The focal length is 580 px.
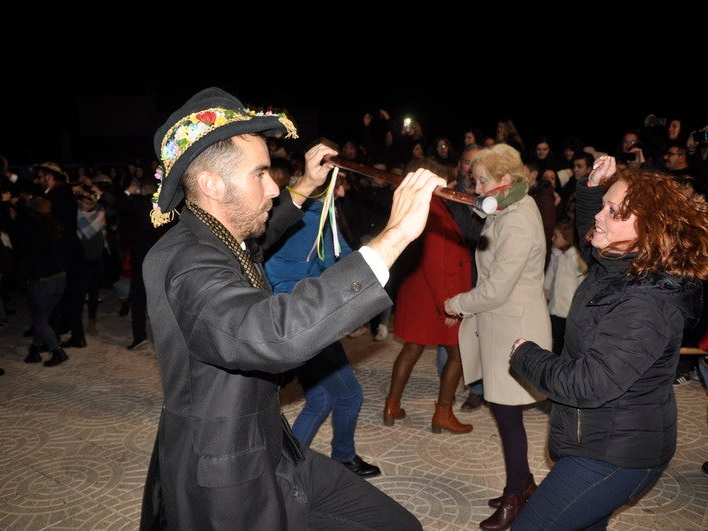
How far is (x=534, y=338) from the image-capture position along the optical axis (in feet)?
11.5

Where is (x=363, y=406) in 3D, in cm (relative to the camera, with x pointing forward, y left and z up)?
(518, -9, -127)

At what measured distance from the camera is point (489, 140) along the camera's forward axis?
30.1 ft

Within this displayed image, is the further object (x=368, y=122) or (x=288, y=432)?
(x=368, y=122)

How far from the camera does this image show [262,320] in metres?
1.43

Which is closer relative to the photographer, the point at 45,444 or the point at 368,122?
the point at 45,444

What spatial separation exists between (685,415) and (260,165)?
4550 millimetres

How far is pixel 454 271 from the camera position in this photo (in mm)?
4361

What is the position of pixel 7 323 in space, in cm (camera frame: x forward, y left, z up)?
(836, 502, -84)

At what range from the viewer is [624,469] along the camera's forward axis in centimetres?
220

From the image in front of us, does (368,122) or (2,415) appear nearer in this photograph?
(2,415)

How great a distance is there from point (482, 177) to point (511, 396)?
1.36 meters

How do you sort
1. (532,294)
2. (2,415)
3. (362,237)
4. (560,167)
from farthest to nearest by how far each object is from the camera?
(560,167)
(362,237)
(2,415)
(532,294)

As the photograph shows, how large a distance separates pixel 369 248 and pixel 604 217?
1.31 metres

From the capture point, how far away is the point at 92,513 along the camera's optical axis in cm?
365

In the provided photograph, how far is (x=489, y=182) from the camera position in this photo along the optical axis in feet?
11.9

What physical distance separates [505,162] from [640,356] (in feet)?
5.91

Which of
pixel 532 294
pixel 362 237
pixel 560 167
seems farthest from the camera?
pixel 560 167

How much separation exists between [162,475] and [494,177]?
258cm

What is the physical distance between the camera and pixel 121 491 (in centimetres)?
389

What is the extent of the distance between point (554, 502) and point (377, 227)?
5569mm

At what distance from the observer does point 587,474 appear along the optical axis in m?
2.21

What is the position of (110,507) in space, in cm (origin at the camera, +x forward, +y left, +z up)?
(371, 156, -155)
